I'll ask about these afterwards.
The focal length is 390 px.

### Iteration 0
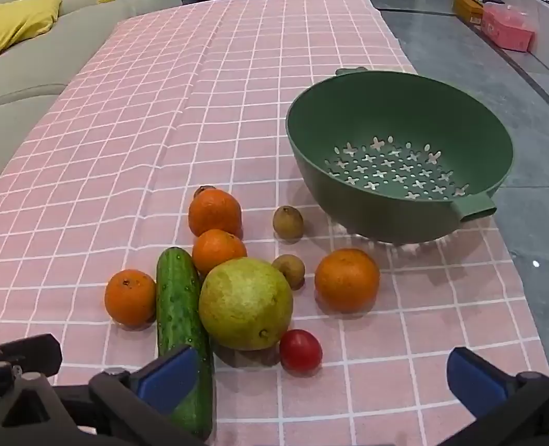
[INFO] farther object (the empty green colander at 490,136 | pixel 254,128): Pixel 254,128
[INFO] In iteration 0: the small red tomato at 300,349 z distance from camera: 0.24 m

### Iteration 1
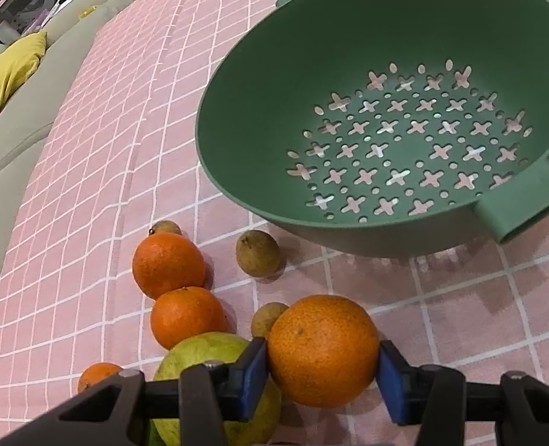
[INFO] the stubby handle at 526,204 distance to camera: 0.10 m
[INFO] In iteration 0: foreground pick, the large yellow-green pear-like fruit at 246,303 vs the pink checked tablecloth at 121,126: The large yellow-green pear-like fruit
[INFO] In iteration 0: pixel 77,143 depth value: 0.50 m
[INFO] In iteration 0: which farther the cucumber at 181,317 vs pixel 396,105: Pixel 396,105
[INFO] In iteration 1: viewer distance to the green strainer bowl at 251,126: 0.23 m
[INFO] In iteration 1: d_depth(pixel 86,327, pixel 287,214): 0.08 m
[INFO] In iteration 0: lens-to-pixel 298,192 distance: 0.38 m
